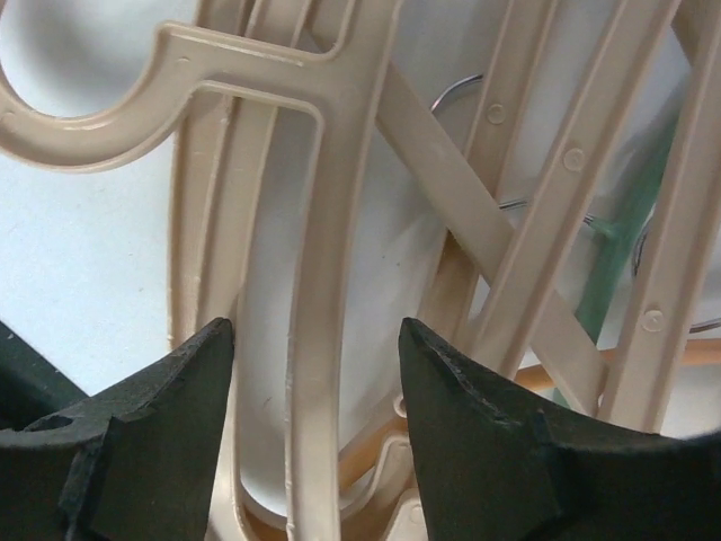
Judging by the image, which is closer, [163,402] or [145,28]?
[163,402]

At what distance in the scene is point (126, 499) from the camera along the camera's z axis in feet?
0.210

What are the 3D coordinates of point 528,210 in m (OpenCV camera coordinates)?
(0.049, -0.018, 0.147)

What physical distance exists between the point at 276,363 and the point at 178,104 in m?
0.093

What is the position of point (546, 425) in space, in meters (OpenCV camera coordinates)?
(0.027, 0.022, 0.072)

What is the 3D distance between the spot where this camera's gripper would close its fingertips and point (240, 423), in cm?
5.5

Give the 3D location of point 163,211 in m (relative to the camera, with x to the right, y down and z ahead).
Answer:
(-0.069, -0.021, 0.166)

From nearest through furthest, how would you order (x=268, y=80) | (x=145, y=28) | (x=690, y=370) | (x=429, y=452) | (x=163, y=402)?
(x=163, y=402) → (x=429, y=452) → (x=268, y=80) → (x=145, y=28) → (x=690, y=370)

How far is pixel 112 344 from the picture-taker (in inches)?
6.57

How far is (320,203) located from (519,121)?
0.254ft

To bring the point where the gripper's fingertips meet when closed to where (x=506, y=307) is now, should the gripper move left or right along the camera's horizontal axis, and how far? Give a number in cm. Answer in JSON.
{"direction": "right", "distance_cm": 5.6}

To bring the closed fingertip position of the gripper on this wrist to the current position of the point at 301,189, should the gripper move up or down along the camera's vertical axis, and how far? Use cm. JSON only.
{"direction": "up", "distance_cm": 4.5}

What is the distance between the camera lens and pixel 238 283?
145mm

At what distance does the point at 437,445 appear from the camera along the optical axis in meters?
0.104

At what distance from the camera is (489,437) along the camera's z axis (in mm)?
74

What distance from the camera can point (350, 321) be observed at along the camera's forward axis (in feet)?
0.587

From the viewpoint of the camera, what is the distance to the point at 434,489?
0.349 ft

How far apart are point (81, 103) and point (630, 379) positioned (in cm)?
19.5

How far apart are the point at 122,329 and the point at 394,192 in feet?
0.360

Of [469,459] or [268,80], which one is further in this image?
[268,80]

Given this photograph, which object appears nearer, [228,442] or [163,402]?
[163,402]

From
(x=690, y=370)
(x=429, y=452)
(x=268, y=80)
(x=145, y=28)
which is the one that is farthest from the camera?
(x=690, y=370)

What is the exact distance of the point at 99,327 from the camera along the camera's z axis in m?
0.166

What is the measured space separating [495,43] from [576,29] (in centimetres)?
4.1

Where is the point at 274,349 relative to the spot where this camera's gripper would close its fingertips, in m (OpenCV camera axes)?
(-0.018, 0.012, 0.025)

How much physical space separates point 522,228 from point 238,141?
0.283ft

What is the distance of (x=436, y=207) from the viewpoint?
0.490 ft
